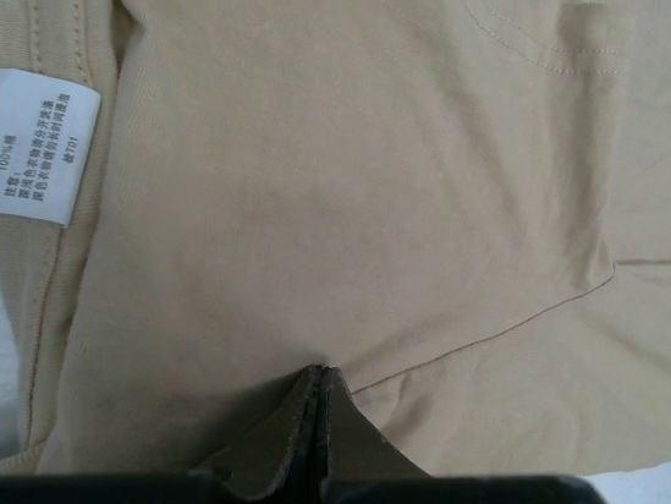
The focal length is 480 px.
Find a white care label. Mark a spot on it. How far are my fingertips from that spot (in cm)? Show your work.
Where the fingertips would meet: pixel (323, 375), depth ≈ 14.8 cm
White care label: pixel (17, 143), depth ≈ 10.4 cm
Ahead = object depth − fingertip depth = 10.4 − 14.8 = -4.4 cm
Right of the fingertips ≈ -6.6 cm
Down from the fingertips ≈ -5.8 cm
Distance = √(ahead² + right² + down²) = √((-4.4)² + (-6.6)² + (-5.8)²) = 9.8 cm
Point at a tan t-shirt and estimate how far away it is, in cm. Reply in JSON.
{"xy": [355, 206], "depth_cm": 14.6}
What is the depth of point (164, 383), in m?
0.124
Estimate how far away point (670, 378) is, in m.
0.251
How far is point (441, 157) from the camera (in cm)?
15.7
